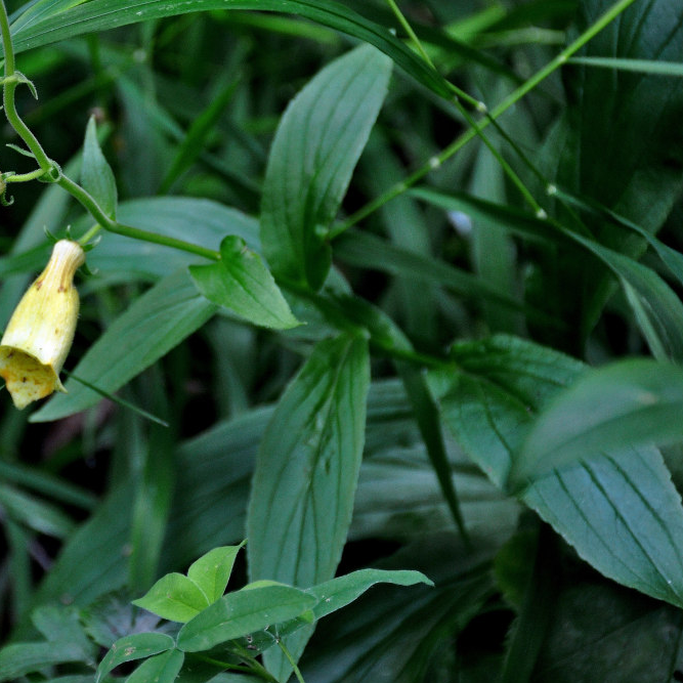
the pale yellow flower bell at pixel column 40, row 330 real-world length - 40 mm
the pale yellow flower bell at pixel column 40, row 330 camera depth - 232 mm
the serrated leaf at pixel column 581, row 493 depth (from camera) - 231 mm
